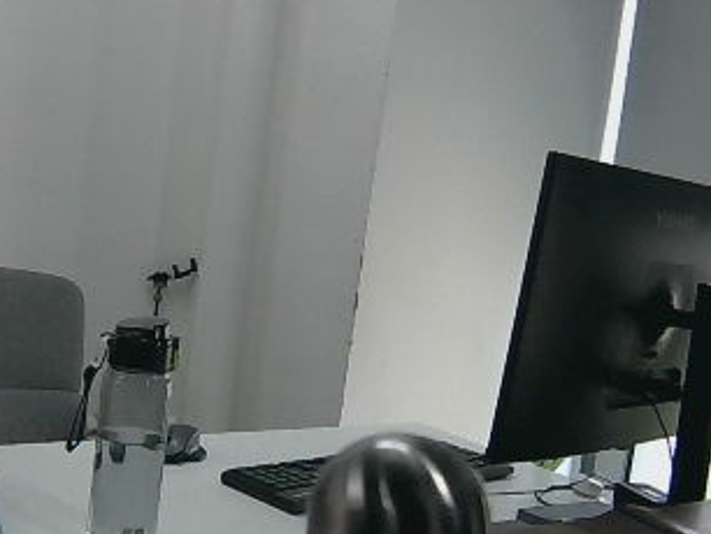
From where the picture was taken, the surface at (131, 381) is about 3 feet away.
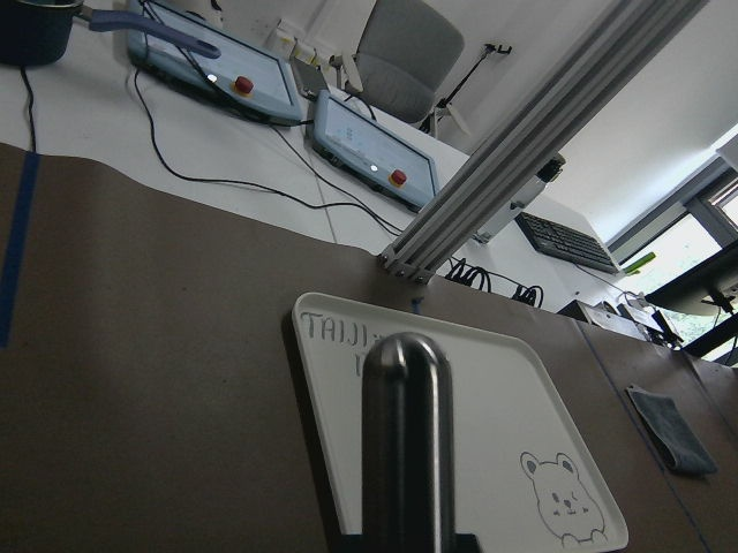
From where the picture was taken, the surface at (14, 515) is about 1 foot away.
